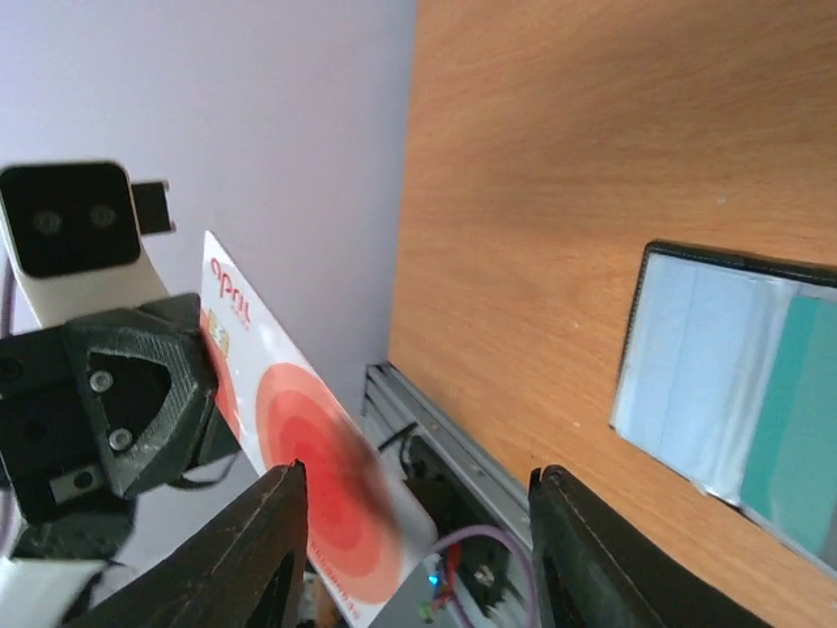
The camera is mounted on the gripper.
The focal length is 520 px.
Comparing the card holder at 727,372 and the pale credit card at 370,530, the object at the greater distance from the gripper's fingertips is the card holder.
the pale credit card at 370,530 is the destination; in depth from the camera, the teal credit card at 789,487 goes closer
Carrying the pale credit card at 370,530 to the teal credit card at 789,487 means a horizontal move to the right in the frame.
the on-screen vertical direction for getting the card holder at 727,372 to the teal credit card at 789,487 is down
